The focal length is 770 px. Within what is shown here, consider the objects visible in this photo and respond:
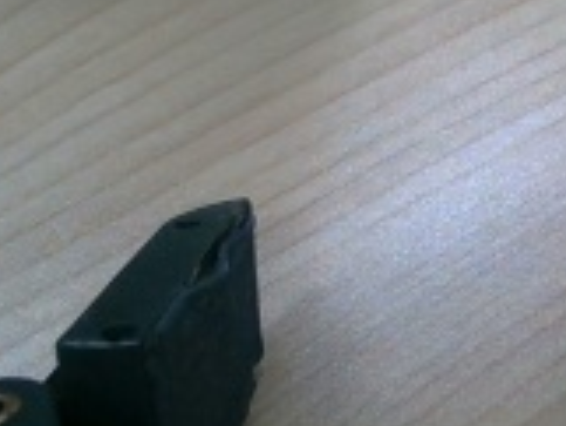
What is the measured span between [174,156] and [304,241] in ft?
0.088

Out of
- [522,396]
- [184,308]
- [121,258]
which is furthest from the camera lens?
[121,258]

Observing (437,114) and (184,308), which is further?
(437,114)

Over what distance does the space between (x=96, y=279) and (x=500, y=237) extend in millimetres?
60

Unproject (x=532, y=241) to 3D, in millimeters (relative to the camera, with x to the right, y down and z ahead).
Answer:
(37, 4, 110)

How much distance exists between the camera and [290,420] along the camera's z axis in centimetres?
10.3

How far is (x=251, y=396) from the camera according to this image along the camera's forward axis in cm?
10.5

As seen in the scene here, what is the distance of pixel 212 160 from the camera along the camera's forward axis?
126 millimetres

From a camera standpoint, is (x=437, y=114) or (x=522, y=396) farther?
(x=437, y=114)

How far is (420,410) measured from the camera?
0.101 meters

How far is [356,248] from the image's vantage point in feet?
0.375

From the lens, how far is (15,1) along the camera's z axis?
5.89 inches

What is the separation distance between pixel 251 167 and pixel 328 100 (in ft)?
0.058

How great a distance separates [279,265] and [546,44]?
61mm

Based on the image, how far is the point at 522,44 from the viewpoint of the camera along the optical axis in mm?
129

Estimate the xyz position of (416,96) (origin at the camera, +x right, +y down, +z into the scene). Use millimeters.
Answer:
(23, -19, 126)

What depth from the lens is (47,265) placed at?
4.75 inches

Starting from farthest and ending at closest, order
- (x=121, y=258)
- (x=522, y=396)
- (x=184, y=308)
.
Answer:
1. (x=121, y=258)
2. (x=522, y=396)
3. (x=184, y=308)

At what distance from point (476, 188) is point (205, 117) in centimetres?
4.6

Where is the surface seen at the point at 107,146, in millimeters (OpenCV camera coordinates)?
(-28, -11, 130)

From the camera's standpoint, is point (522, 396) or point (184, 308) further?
point (522, 396)

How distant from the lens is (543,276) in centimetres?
10.7
